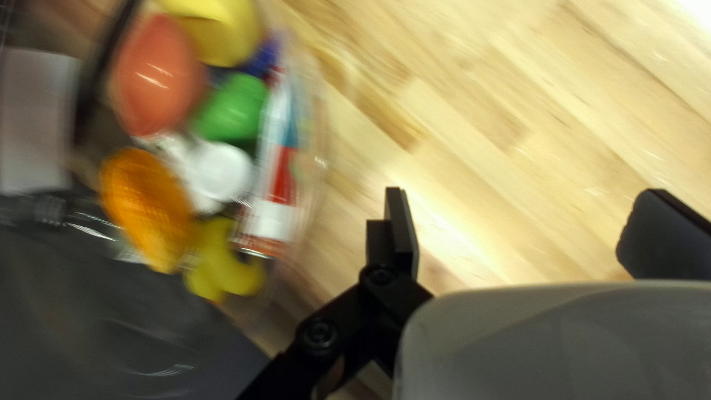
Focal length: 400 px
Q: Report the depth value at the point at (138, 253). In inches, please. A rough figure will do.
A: 15 in
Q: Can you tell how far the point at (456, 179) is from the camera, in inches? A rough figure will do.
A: 18 in
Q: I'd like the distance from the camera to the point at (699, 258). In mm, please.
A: 115 mm
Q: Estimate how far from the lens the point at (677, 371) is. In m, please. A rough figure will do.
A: 0.06 m
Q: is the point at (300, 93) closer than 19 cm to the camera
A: No
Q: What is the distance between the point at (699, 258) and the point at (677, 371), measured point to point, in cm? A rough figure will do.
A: 7 cm
